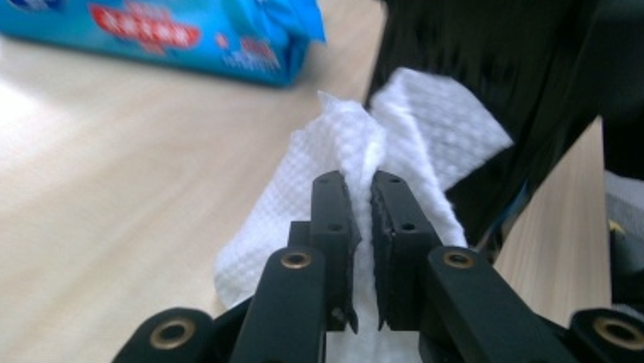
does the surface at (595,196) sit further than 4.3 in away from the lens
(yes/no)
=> Yes.
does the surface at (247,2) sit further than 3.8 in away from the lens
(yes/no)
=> Yes.
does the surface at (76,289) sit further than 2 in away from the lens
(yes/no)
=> Yes.
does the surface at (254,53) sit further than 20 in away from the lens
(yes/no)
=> No.
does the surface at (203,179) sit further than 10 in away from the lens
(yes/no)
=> No.
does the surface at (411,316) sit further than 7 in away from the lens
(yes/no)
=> No.
